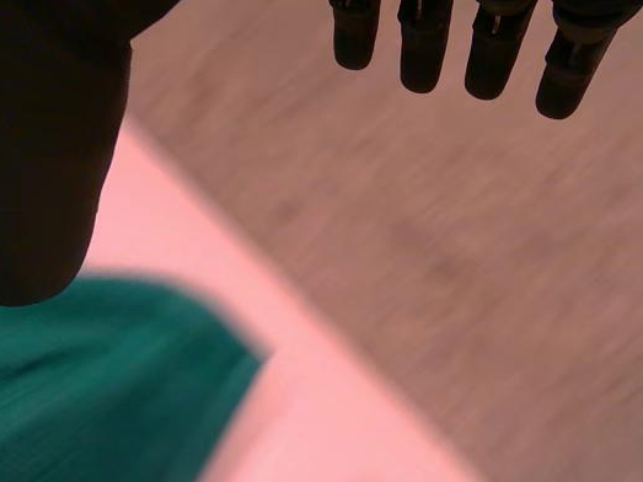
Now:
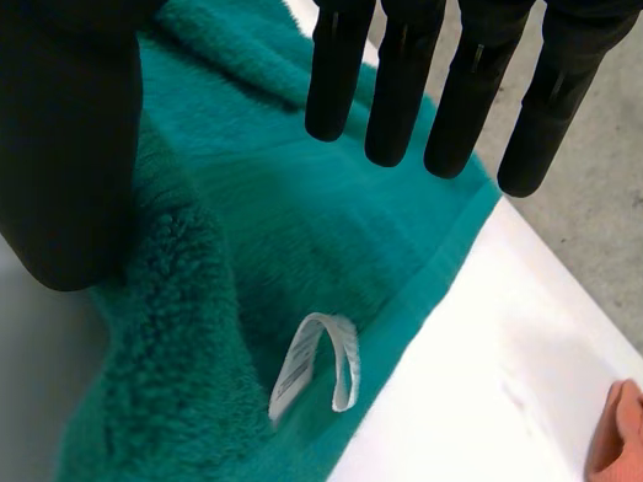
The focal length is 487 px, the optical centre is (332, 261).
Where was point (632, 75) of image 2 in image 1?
[405, 197]
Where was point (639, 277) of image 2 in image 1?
[435, 376]
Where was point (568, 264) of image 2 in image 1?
[375, 367]
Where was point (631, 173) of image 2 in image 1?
[416, 284]
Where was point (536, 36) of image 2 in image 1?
[321, 158]
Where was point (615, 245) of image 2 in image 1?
[411, 348]
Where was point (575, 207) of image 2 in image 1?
[375, 314]
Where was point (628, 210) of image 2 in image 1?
[418, 317]
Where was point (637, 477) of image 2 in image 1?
out of view
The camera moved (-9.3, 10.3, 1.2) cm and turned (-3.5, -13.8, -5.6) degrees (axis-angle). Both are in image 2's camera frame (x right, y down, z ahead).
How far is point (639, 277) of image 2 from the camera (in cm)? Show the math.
Same point in image 1: (435, 376)
Lens distortion: small
Corrected for the turn = (435, 376) rotated by (3.5, 13.8, 5.6) degrees = (553, 369)
Disparity in y = 369 - 277 = 92 px
Pixels from centre = 369 - 261 = 108 px
Depth = (focal length * move down - pixels from centre * move ahead) / disparity = (487 * 10.3 - 108 * 1.2) / 92 = (5016.1 - 129.6) / 92 = 4886.5 / 92 = 53.1 cm
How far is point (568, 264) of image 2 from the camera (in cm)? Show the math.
Same point in image 1: (375, 367)
Lens distortion: small
Corrected for the turn = (375, 367) rotated by (3.5, 13.8, 5.6) degrees = (487, 350)
Disparity in y = 350 - 264 = 86 px
Pixels from centre = 350 - 261 = 89 px
Depth = (focal length * move down - pixels from centre * move ahead) / disparity = (487 * 10.3 - 89 * 1.2) / 86 = (5016.1 - 106.8) / 86 = 4909.3 / 86 = 57.1 cm
